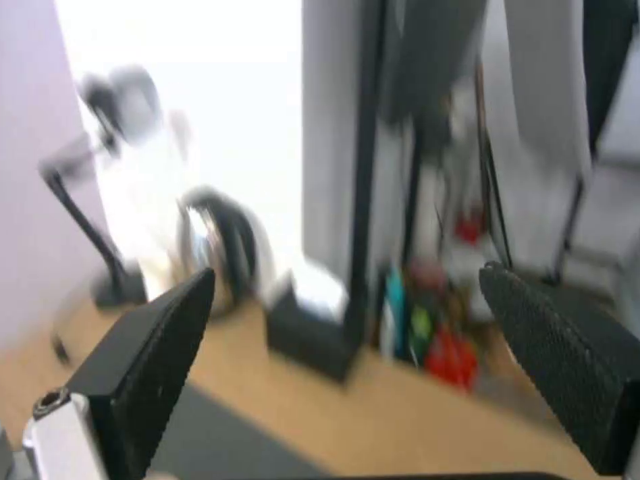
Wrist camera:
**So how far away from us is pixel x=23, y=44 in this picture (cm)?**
Looks like 92.0cm.

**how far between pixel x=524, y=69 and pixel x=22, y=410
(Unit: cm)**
I'd say 187.2cm.

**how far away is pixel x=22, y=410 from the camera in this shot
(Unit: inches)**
26.0in, roughly.

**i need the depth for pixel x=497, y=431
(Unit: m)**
Approximately 0.653m.

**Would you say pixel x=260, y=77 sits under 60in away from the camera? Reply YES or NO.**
YES

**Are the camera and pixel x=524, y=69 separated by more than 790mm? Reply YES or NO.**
YES

